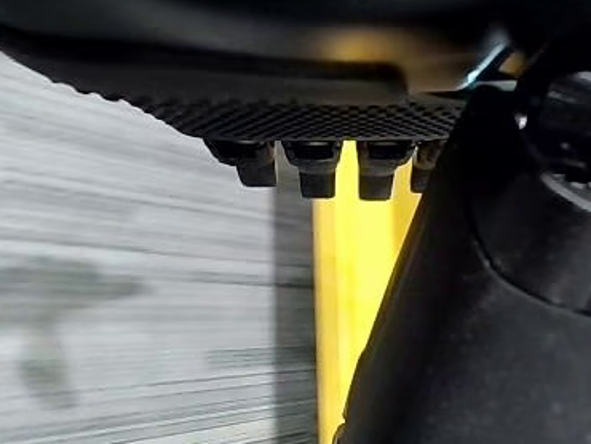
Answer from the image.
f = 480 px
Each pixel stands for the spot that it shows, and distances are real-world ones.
how far between the spot at (577,131) and the spot at (245,139)
Round it.
roughly 7 cm
How far back is the spot at (245,139) relative to the spot at (577,131), as seen by the camera? Round it.
Around 5 cm deeper.
Of the two, the spot at (10,257) and the spot at (390,334), which one is farther back?
My answer is the spot at (10,257).
Estimate the camera's range to the spot at (446,382). Round it.
The depth is 9 cm.
Could you work out the distance between the spot at (390,334) and the spot at (104,328)? Round it.
Best guess: 63 cm.
